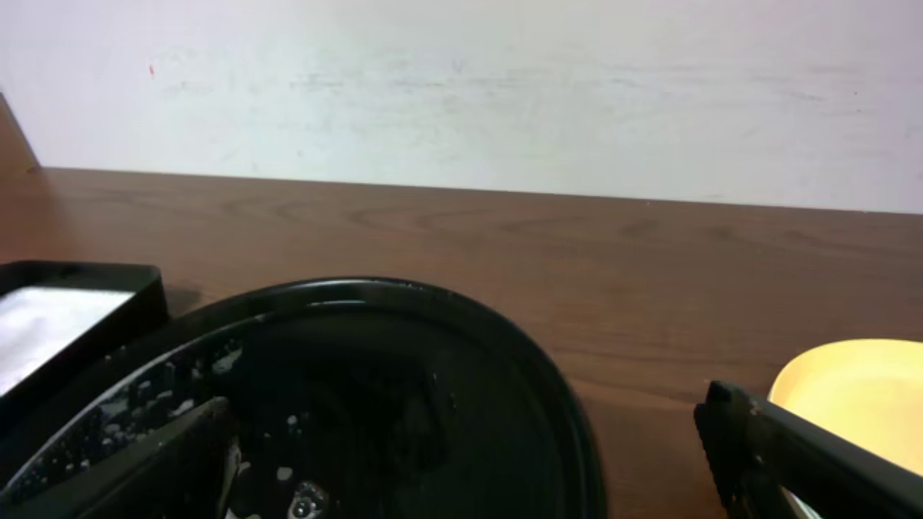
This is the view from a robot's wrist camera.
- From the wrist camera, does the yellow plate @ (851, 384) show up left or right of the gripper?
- right
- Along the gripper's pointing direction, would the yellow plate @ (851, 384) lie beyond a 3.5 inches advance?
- yes
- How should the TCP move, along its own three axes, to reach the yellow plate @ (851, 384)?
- right 9.3 inches, down 4.5 inches, forward 6.0 inches
